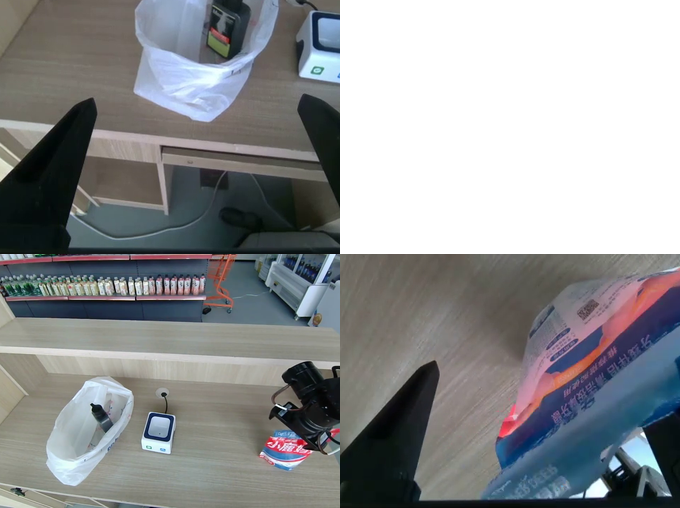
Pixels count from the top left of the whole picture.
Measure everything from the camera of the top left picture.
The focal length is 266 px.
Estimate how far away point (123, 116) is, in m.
0.412
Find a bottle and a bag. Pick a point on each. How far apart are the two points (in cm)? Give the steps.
Bottle: pixel (227, 21), depth ≈ 41.7 cm
Bag: pixel (188, 80), depth ≈ 34.9 cm
Offset in the image plane ≈ 12.4 cm
Depth offset = 41.7 − 34.9 = 6.8 cm
Total distance = √(offset in the image plane² + depth offset²) = √(12.4² + 6.8²) = 14.1 cm
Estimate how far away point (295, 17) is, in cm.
54.7
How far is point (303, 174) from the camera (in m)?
0.472
